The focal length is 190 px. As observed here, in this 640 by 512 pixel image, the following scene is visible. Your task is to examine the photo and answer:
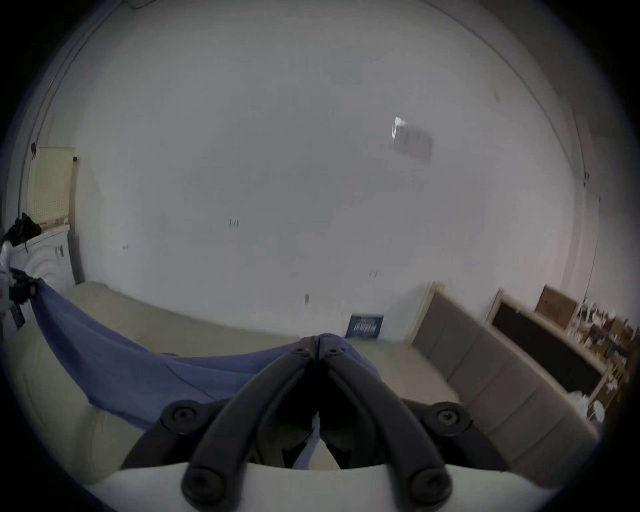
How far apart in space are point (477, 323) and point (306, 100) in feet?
3.50

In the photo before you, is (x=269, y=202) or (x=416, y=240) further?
(x=416, y=240)

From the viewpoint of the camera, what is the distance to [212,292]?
75.2 cm

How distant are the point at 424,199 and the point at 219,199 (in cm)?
86.9

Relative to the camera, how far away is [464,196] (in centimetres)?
76.4

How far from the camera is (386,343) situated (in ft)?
2.71

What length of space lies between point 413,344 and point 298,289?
637 mm

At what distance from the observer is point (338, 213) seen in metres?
0.73

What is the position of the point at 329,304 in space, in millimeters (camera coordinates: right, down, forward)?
(41, 213, 827)

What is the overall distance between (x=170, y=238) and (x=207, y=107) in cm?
58.5

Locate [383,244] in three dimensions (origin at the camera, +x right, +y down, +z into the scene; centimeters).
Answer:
(27.0, -5.0, 78.1)

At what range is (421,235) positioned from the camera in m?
0.79

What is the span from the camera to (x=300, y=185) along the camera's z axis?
2.234ft

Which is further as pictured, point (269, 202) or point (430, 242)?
point (430, 242)

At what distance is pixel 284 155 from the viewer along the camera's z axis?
0.64 meters

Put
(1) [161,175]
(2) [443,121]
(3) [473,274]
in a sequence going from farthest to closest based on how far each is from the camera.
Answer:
(3) [473,274] → (2) [443,121] → (1) [161,175]

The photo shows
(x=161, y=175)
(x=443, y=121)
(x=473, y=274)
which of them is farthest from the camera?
(x=473, y=274)

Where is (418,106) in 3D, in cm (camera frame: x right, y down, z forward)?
(45.9, -70.5, 62.6)

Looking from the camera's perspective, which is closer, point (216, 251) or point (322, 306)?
point (216, 251)

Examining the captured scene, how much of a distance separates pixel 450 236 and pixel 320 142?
74.9 centimetres

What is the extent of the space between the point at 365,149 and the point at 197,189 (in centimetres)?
69.2

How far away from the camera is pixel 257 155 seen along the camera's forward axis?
24.72 inches

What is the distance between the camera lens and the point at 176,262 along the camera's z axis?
0.69 m
